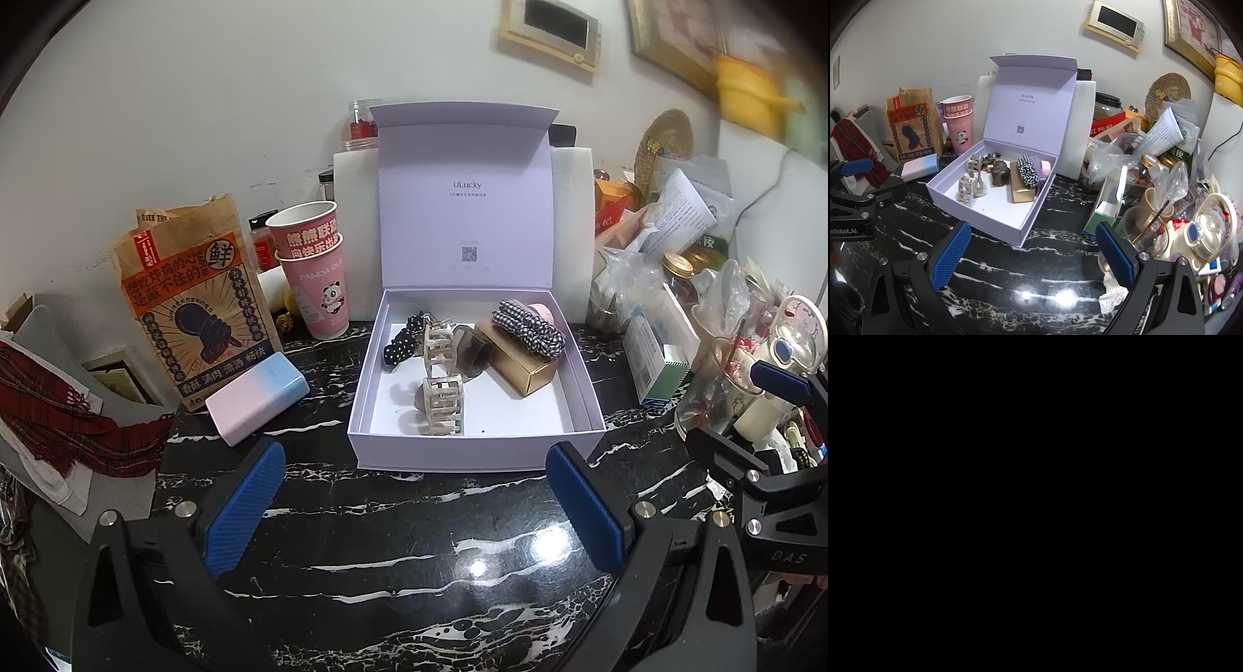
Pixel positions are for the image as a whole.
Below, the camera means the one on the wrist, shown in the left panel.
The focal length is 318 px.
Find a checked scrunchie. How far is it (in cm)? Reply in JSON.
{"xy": [529, 331], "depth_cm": 32.5}
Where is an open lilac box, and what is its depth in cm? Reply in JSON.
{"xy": [358, 409], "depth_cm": 28.2}
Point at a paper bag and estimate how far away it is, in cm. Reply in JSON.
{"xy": [192, 295], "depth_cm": 28.3}
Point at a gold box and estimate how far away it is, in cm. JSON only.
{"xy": [522, 365], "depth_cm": 32.2}
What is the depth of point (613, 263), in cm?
32.3
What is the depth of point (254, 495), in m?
0.084
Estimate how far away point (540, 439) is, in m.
0.239
